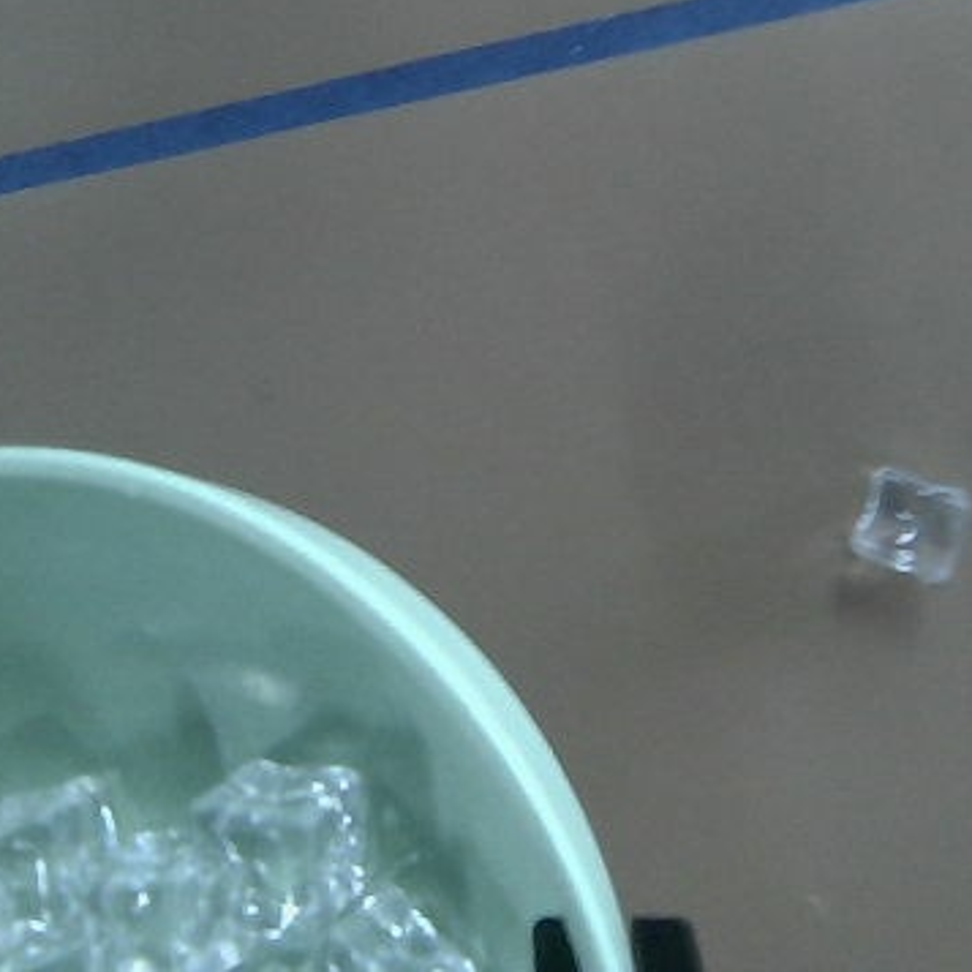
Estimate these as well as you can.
**Question:** To grasp the ice @ (913, 529), what opening width is needed? In centimetres, please.
**Answer:** Approximately 2.1 centimeters

